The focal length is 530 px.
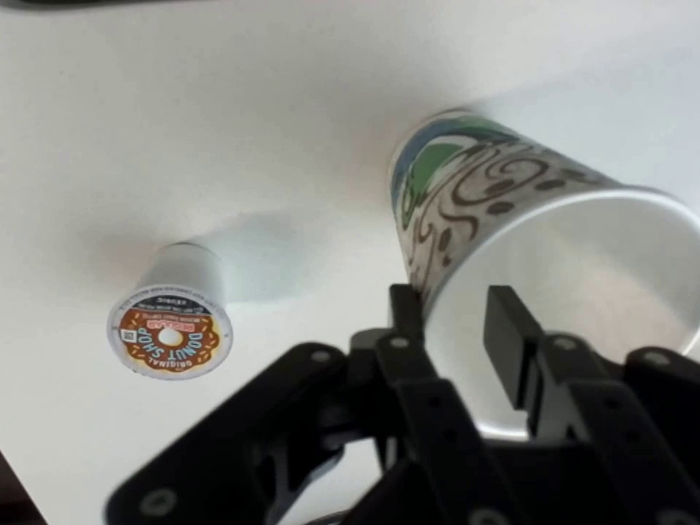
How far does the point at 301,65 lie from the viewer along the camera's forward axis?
0.710 ft

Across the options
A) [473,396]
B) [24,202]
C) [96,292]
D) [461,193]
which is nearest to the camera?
[461,193]

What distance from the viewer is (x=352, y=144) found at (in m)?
0.236

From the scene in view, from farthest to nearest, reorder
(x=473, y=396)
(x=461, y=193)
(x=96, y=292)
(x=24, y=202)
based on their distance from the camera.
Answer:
(x=96, y=292), (x=24, y=202), (x=473, y=396), (x=461, y=193)

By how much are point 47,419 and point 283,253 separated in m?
0.170

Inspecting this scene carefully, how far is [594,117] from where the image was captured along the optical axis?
0.241 meters

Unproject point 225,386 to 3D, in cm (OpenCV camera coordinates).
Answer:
(-7.0, 7.0, 30.3)

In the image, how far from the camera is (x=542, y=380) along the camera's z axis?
0.411 feet

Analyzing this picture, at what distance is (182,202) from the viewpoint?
0.793 feet

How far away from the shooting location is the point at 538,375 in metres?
0.130

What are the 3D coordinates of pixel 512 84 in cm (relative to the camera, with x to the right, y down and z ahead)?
(7.0, -7.6, 23.0)

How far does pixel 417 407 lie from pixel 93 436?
280mm

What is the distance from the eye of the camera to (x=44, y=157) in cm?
22.5

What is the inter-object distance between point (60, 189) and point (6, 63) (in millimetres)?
52

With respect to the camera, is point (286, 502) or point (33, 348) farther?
point (33, 348)

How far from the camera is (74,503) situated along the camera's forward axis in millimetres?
340

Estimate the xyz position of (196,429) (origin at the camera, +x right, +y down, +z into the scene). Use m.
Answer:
(-0.028, 0.030, 0.096)

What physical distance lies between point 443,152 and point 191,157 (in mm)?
108

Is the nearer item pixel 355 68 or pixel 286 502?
pixel 286 502

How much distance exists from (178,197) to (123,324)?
2.40 inches

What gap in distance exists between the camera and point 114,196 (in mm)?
237

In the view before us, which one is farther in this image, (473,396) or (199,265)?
(199,265)

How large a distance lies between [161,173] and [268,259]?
6.3cm
